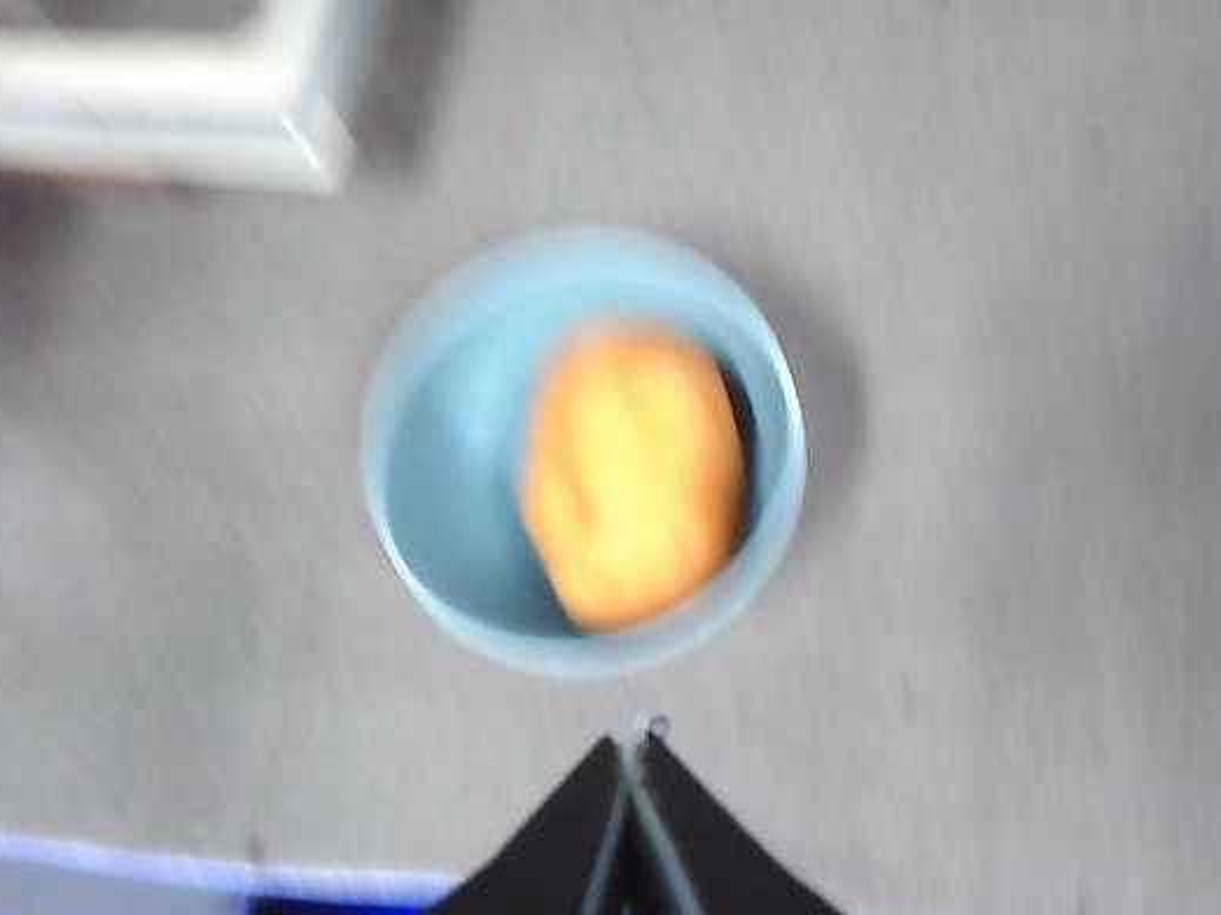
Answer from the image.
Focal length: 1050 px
Which is longer when measured in real life, the blue bowl at [456, 379] or the rounded orange-brown potato? Format: JSON
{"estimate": "blue bowl"}
Which 3D move takes the blue bowl at [456, 379] to the rounded orange-brown potato at [631, 489], stated as camera left/right, up/down and forward/back distances? Report lengths in millimetres. A rough figure will do. Use signs: + is right and down and forward. Format: JSON
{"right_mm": 53, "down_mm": 36, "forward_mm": -39}
